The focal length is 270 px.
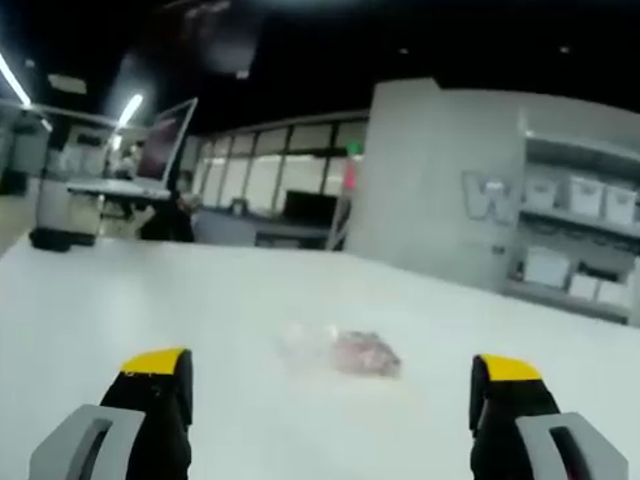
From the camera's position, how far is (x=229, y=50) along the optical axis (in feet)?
1.742

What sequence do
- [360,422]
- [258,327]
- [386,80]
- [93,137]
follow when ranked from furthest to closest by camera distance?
[93,137] → [386,80] → [258,327] → [360,422]

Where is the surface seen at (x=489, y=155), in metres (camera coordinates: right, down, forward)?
(1.556, -0.759, 2.100)

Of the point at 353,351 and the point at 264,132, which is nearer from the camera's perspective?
the point at 353,351

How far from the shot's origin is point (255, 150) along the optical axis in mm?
4800

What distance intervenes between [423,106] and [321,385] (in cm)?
299.0

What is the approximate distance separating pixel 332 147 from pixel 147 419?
155.90 inches

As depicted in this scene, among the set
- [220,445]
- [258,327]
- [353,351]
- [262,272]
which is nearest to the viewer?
[220,445]

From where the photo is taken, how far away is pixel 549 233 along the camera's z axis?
166.2 cm

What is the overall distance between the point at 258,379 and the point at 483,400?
212 millimetres

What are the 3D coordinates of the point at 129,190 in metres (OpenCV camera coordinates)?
(-0.444, -0.109, 0.524)

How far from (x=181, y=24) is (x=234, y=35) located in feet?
0.829

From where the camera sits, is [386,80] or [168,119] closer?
[168,119]

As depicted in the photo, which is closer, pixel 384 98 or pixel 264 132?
pixel 384 98

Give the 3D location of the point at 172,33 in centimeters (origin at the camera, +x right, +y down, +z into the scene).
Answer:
(-45.5, -62.1, 57.2)

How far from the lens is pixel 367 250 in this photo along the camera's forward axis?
2.832 metres

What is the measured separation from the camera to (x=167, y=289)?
378mm

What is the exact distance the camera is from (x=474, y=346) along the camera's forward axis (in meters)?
0.369

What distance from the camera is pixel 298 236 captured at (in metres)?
2.669

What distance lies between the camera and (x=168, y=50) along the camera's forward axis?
1.888 ft

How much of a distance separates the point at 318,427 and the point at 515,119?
2865 mm

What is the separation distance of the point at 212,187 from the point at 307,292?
5.213 meters

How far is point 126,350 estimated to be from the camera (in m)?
0.199
